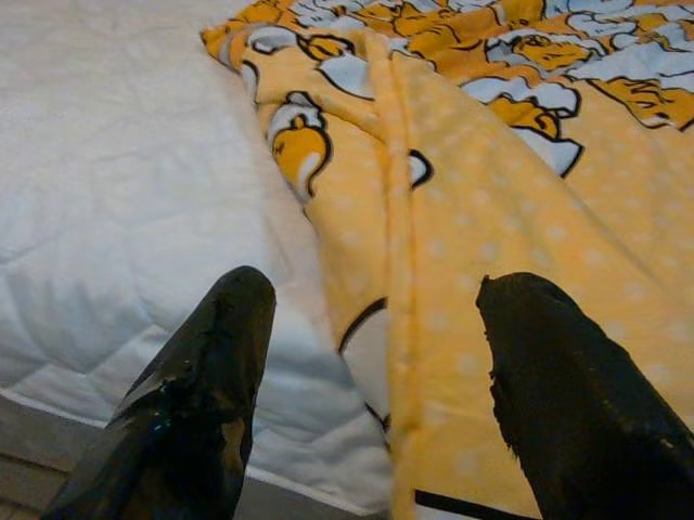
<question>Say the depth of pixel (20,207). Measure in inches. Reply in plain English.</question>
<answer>Pixel (20,207) sits 16 inches from the camera.</answer>
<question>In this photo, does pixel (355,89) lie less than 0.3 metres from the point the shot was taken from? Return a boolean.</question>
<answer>False</answer>
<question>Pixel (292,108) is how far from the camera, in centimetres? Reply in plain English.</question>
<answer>Looking through the camera, pixel (292,108) is about 40 centimetres away.</answer>
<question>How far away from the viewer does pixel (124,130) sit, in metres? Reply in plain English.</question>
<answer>From the lens, pixel (124,130) is about 0.49 metres away.</answer>
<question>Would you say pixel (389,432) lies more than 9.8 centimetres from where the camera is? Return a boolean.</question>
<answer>True</answer>
